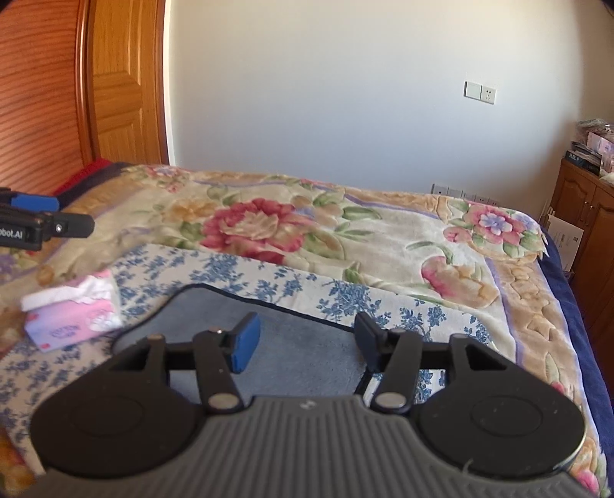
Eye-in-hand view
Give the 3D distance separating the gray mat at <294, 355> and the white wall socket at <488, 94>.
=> Roughly 1497 millimeters
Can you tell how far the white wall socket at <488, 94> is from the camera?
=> Roughly 1059 millimeters
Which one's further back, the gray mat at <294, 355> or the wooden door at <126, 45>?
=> The wooden door
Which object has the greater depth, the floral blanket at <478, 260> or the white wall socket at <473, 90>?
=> The white wall socket
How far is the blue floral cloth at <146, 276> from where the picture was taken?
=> Roughly 438 millimeters
